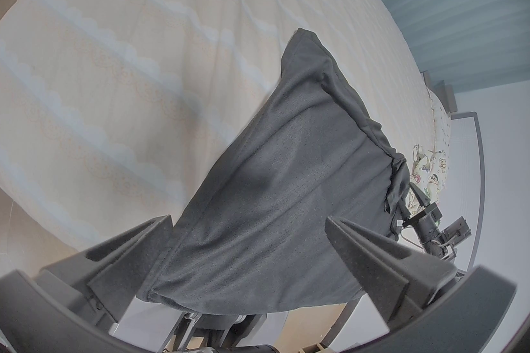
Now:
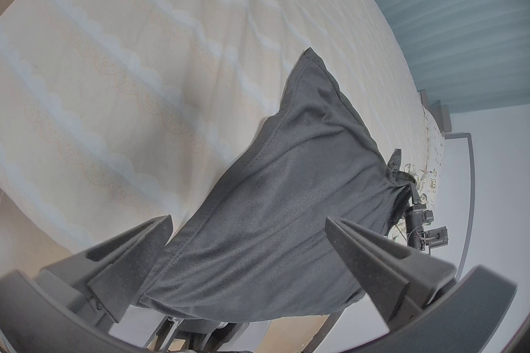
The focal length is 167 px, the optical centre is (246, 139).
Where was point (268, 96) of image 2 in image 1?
[268, 77]
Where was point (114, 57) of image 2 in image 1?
[110, 50]
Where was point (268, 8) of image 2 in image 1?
out of view
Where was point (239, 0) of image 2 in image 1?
out of view
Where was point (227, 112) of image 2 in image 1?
[227, 95]
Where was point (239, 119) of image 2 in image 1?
[240, 102]
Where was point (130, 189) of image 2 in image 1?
[133, 179]
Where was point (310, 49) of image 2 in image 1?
[307, 30]
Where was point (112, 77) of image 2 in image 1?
[110, 69]
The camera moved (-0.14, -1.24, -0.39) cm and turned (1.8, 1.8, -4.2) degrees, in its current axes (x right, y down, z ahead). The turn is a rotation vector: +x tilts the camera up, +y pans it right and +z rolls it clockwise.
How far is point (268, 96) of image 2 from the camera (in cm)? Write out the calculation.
Same point in image 1: (268, 77)
Lens distortion: small
Corrected for the turn = (268, 77) rotated by (-1.8, -1.8, 4.2) degrees = (267, 85)
Parallax in y = 85 - 96 = -11 px
Pixels from centre = 85 - 139 = -54 px
Depth = (focal length * move down - pixels from centre * move ahead) / parallax = (167 * (-1.24) - (-54) * (-0.39)) / (-11) = (-207.08 - 21.06) / (-11) = -228.14 / (-11) = 20.7 cm
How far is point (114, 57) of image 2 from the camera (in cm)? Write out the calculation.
Same point in image 1: (110, 50)
Lens distortion: too large to triangulate
Estimated depth ~ 12.1 cm
